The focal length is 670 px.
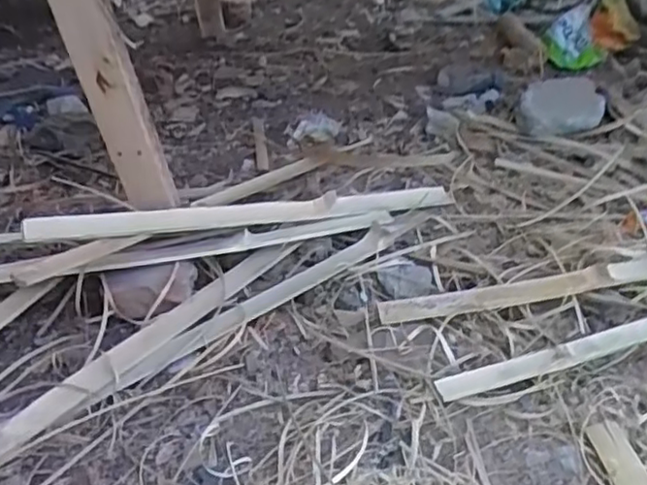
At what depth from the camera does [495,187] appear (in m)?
0.915

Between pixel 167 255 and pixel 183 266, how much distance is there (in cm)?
2.1

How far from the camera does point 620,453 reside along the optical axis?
533 millimetres

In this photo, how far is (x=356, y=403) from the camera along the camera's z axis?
1.955 feet

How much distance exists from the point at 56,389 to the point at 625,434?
1.652ft

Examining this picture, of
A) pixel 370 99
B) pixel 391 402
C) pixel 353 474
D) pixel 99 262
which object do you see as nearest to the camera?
pixel 353 474

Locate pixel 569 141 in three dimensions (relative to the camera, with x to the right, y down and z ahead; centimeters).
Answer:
(37.1, -15.2, 100.7)

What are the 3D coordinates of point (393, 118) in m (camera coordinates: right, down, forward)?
(0.116, -0.205, 1.111)

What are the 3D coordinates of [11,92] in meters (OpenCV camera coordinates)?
(-0.516, -0.248, 1.107)

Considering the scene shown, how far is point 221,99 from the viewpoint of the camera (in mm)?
1177

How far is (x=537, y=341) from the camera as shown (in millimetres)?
644

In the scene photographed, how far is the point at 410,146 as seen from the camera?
1027mm

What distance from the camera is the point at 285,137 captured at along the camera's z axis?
1065 mm

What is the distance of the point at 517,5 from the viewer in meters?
1.542

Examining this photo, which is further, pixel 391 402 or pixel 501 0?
pixel 501 0

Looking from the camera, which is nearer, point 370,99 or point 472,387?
point 472,387

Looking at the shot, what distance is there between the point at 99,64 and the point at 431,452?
47.3cm

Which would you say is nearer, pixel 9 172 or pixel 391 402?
pixel 391 402

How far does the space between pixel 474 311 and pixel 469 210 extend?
21.9 cm

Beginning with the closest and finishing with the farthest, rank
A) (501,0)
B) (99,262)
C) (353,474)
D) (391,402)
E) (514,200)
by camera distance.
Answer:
(353,474) < (391,402) < (99,262) < (514,200) < (501,0)

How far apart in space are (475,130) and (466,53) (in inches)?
17.62

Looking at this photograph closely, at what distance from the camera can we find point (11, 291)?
0.700m

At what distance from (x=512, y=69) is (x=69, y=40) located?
932mm
